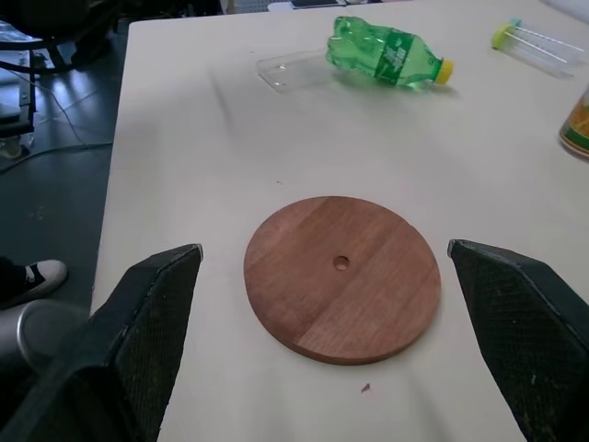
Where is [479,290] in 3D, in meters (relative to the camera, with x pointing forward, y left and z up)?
(0.088, -0.046, -0.017)

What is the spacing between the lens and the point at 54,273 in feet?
3.724

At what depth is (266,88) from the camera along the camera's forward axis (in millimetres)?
461

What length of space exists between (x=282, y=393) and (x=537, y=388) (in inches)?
6.82

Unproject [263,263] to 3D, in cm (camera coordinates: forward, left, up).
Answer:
(26.4, 2.0, -3.1)

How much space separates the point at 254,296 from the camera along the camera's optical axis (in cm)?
24.7

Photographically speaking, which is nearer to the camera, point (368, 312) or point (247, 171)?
point (368, 312)

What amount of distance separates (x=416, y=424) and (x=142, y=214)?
0.255 metres

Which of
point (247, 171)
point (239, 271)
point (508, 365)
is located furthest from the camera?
point (247, 171)

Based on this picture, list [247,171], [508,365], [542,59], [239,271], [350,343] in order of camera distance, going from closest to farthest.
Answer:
1. [508,365]
2. [350,343]
3. [239,271]
4. [247,171]
5. [542,59]

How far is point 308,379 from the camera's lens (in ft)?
0.726

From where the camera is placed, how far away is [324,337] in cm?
22.8

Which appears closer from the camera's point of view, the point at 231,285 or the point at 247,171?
the point at 231,285

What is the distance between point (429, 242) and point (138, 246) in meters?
0.233

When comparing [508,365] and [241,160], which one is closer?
[508,365]

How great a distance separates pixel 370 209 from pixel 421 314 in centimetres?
9.7

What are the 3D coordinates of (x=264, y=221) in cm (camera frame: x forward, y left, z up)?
(29.2, 2.1, 0.0)

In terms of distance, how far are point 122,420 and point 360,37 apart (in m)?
0.492

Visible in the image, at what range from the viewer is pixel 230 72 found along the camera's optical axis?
0.486 metres

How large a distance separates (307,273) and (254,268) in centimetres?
3.8

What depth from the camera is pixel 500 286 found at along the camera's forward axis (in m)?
0.079

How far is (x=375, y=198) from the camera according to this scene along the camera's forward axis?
1.082 feet

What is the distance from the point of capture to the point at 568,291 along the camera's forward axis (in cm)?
6.7
